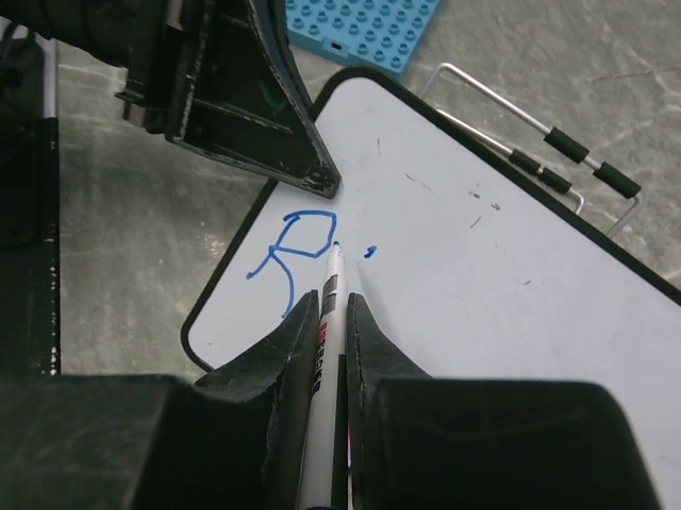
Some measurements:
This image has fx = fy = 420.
Please tell me the depth of the spot at pixel <626, 129> as seen from the camera. (in cm) Return JSON.
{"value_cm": 37.1}
Please tell me the depth of the spot at pixel <306, 220> as seen from the camera. (in cm) Return JSON.
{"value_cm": 22.7}
Please tell me the depth of the spot at pixel <543, 32> as seen from the camera. (in cm) Return JSON.
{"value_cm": 39.8}
Please tell me the depth of the spot at pixel <103, 228> as seen from the camera. (in cm) Return JSON.
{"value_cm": 34.3}
